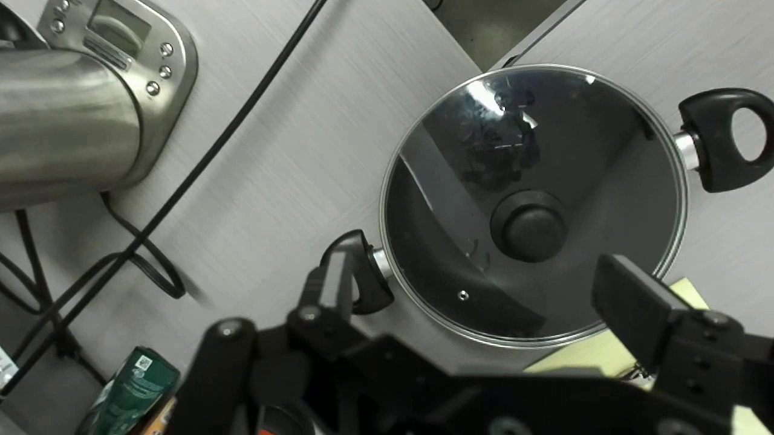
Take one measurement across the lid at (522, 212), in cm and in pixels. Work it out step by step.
Actual size ≈ 25.0 cm
Endpoints: (419, 304), (645, 104)
Size in pixels = √((645 − 419)² + (304 − 104)²) = 302 px
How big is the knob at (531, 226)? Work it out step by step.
Actual size ≈ 5.9 cm
Endpoints: (490, 226), (566, 226)
Size in pixels = 566 − 490 = 76 px
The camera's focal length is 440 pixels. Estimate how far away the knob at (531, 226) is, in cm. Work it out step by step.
Distance = focal length × actual size ÷ size in pixels = 440 × 5.9 ÷ 76 = 34.2 cm
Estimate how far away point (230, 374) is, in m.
0.09
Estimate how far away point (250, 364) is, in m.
0.10
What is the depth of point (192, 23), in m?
0.49
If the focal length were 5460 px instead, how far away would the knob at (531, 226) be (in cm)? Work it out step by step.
Distance = focal length × actual size ÷ size in pixels = 5460 × 5.9 ÷ 76 = 423.9 cm
